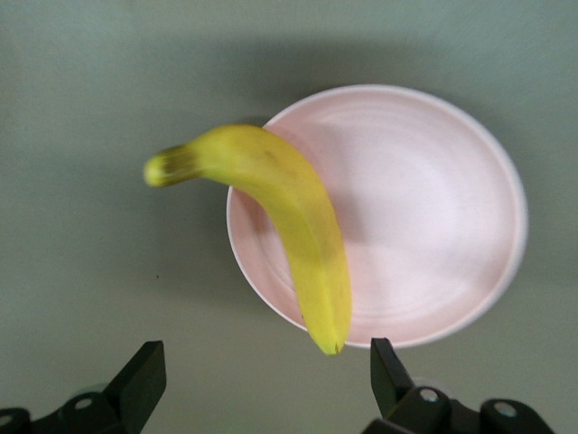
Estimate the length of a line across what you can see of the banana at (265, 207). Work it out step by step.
Actual span ≈ 15.3 cm
Opposite edges: (194, 139), (350, 290)
Span in the image = √((350 - 194)² + (290 - 139)²) = 217 px
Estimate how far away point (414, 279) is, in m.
0.268
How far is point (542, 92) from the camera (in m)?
0.209
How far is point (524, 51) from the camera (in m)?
0.203
